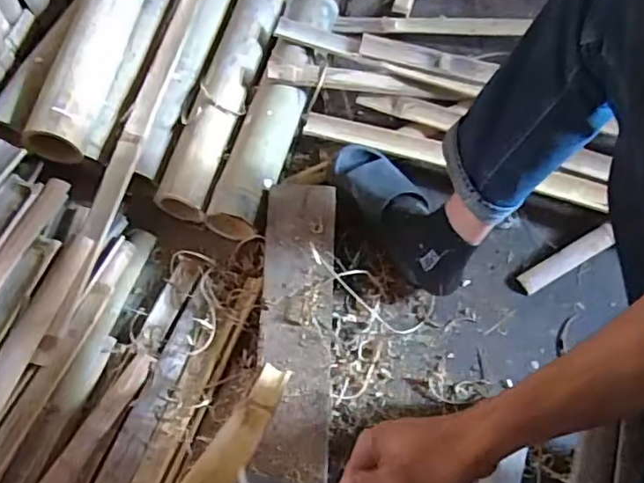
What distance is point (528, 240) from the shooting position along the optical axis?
983 mm

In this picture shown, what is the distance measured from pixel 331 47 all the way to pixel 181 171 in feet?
1.183

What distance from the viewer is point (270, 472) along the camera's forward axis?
2.450 feet

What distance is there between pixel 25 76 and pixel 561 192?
91.8 centimetres

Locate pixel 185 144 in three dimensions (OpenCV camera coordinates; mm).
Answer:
(-224, -157, 931)

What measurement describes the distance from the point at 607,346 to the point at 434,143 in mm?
633

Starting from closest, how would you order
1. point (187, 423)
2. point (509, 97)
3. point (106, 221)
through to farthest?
point (509, 97), point (187, 423), point (106, 221)

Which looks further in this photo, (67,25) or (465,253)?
(67,25)

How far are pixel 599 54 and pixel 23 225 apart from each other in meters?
0.744

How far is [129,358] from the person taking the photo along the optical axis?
0.839 meters

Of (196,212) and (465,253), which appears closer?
(465,253)

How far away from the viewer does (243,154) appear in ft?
3.124

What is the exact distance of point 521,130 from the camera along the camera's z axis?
2.253 feet

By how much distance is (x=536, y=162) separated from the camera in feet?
2.302

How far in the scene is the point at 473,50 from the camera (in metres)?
1.138

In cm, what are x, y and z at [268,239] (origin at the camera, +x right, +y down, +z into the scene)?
(-8.3, -0.1, 86.6)

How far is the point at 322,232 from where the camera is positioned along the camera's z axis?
877 millimetres

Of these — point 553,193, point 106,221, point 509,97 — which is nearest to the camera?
point 509,97

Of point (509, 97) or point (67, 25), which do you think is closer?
point (509, 97)

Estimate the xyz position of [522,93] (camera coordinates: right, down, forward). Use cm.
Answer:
(23.4, -17.2, 68.0)

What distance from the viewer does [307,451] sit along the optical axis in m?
0.759

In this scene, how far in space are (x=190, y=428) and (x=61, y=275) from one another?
291 millimetres

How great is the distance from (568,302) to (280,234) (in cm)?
48.7
